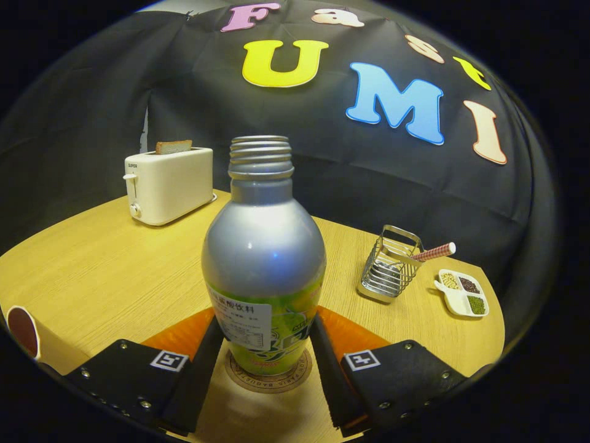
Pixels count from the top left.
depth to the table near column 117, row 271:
23 cm
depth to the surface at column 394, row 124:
47 cm
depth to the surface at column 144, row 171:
31 cm
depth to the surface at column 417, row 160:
48 cm
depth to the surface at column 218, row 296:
8 cm
